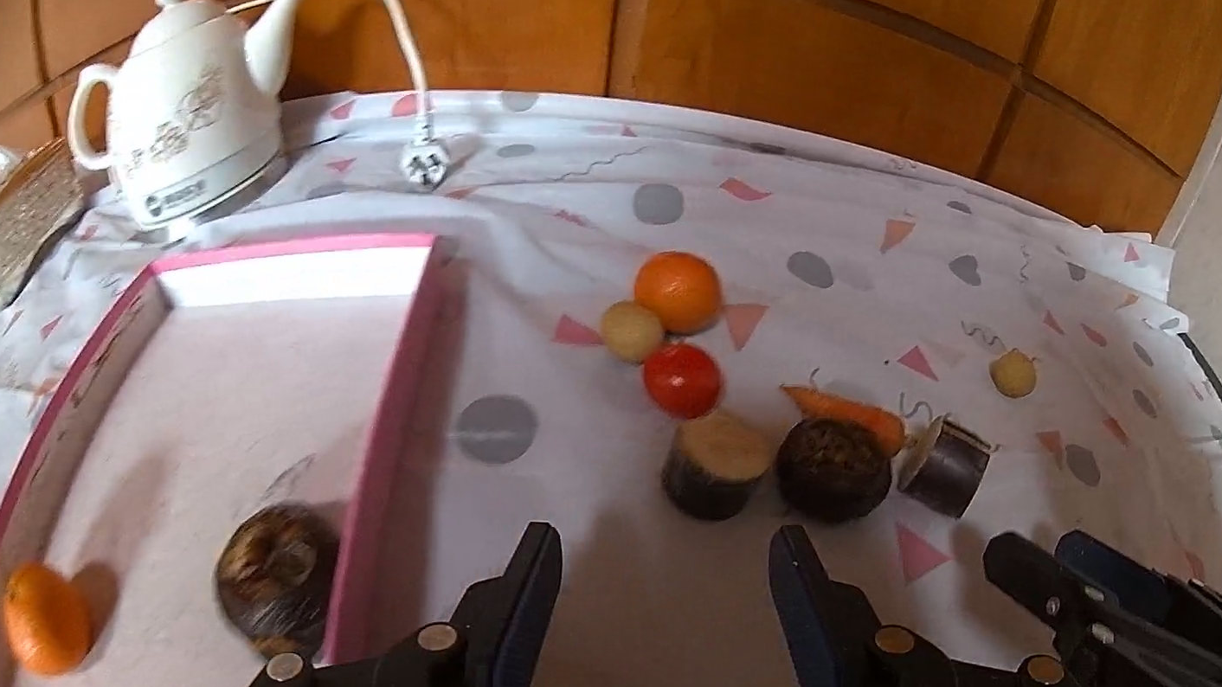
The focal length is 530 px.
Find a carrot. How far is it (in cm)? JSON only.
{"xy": [850, 413], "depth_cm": 21.1}
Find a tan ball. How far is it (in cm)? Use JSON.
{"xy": [631, 330], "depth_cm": 21.4}
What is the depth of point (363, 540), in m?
0.131
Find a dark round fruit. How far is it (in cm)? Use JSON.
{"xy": [274, 575], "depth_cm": 10.9}
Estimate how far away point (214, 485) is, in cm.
14.3
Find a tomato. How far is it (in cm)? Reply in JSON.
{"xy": [683, 381], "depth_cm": 19.8}
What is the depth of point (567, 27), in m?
0.356
